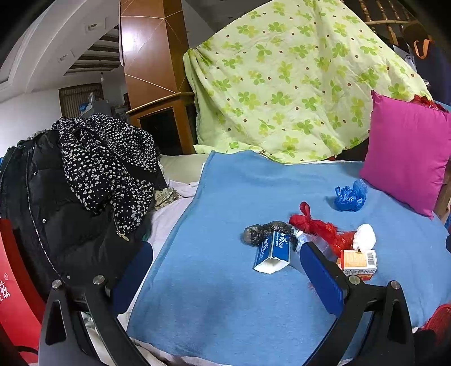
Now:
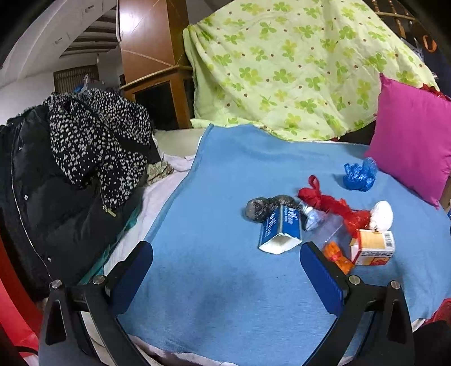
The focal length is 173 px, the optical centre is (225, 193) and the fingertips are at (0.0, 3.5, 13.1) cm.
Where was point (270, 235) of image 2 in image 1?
[263, 258]
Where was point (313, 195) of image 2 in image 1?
[303, 221]
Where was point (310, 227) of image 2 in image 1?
[300, 249]
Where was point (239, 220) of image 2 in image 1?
[237, 244]
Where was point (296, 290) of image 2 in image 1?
[286, 304]
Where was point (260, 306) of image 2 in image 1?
[256, 316]
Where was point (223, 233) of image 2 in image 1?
[223, 255]
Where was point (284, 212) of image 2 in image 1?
[276, 237]
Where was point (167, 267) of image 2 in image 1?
[175, 283]
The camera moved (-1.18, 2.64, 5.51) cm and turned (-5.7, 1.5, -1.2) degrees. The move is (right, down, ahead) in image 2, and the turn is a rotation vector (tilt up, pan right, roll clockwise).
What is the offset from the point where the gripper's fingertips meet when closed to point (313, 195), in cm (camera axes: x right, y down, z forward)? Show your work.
In image 1: (303, 221)
Lens distortion: too large to triangulate
Depth by eye: about 32.1 cm
Right of the camera: about 18.1 cm
Down from the camera: about 0.5 cm
Offset = (right, down, depth) - fingertips = (18.1, 0.5, 32.1) - (0.0, 3.5, 13.1) = (18.1, -3.0, 19.0) cm
If I closed now, would that point be between the fingertips? no
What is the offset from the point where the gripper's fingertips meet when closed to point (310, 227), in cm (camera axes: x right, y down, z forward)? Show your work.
In image 1: (300, 249)
Lens distortion: noticeable, but triangulation still works here
Without the rotation = (300, 249) rotated by (5.7, -1.5, 1.2) degrees = (292, 231)
Shift in x = 292 - 310 = -18 px
Pixels from centre = 292 - 225 = 67 px
Depth = (focal length * move right - pixels from centre * move ahead) / shift = (173 * (-1.18) - 67 * 5.51) / (-18) = (-204.14 - 369.17) / (-18) = -573.31 / (-18) = 31.9 cm
Right of the camera: about 17.6 cm
Down from the camera: about 6.9 cm
Offset = (right, down, depth) - fingertips = (17.6, 6.9, 31.9) - (0.0, 3.5, 13.1) = (17.6, 3.4, 18.8) cm
If I closed now, would that point be between the fingertips? no
